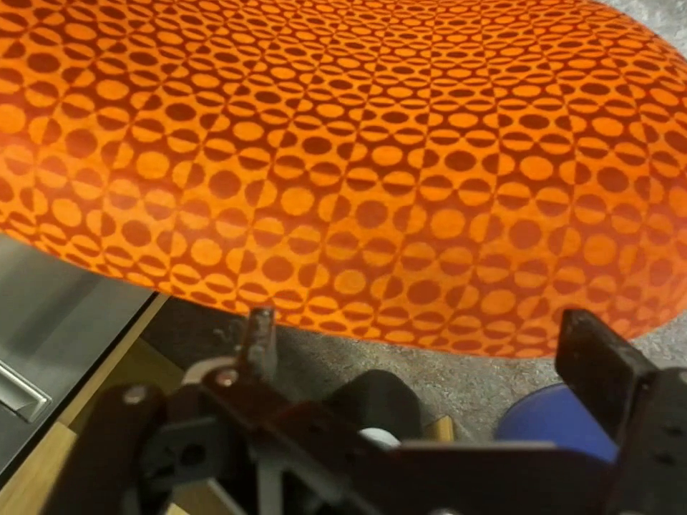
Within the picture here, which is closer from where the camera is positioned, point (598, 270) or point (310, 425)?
point (310, 425)

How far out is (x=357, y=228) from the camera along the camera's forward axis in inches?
6.86

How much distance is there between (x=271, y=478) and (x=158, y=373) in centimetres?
155.7

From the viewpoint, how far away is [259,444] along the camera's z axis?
0.310 feet

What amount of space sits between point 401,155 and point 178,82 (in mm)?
86

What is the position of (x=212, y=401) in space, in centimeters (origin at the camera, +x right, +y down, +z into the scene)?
(-2.8, 3.0, 10.8)

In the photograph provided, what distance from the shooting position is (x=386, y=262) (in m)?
0.176

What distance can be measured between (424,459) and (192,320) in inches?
57.43

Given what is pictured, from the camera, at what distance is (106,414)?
0.100 m

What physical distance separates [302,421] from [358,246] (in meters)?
0.088

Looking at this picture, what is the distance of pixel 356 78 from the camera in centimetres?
20.9

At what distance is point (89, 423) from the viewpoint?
9.5 cm

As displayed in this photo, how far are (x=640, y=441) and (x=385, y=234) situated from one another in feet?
0.323

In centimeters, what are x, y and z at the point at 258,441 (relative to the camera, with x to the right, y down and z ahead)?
(-1.5, 3.3, 9.4)

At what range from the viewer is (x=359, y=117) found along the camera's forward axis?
0.633ft

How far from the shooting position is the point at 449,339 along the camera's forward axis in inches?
7.41

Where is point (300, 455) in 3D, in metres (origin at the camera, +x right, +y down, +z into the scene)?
(-0.007, 0.032, 0.085)

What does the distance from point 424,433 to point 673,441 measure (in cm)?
162.1

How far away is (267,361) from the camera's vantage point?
0.132 meters

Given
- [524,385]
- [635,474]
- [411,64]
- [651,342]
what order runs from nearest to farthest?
[635,474] < [411,64] < [651,342] < [524,385]

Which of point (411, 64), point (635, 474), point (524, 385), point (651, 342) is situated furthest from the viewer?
point (524, 385)

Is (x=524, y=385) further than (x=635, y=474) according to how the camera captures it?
Yes

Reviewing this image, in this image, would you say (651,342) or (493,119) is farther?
(651,342)
